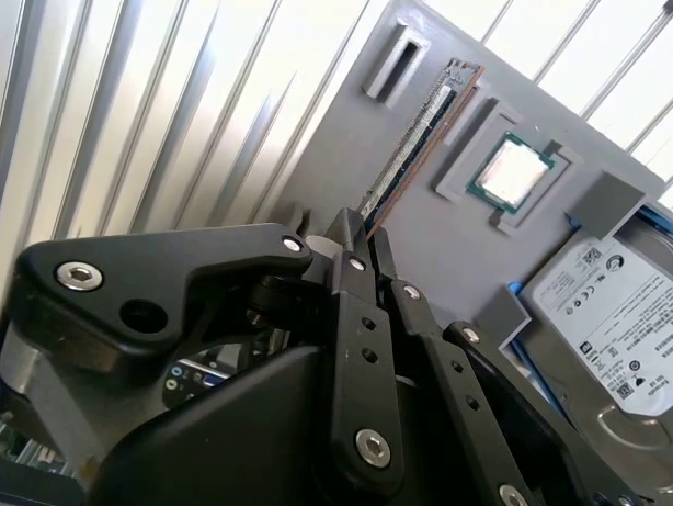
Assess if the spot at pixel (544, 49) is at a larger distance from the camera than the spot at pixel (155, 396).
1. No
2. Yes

2. Yes

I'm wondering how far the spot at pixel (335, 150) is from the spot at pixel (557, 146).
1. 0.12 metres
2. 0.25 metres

1. 0.12 metres

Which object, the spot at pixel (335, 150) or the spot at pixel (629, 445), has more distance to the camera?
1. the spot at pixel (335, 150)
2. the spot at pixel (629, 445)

1. the spot at pixel (335, 150)

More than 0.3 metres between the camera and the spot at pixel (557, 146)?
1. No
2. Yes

1. No

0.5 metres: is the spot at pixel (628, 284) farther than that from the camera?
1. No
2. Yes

1. No

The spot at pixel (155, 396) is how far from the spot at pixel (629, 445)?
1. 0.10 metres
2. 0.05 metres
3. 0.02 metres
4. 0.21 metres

4. 0.21 metres

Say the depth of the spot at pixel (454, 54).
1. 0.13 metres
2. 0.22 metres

2. 0.22 metres

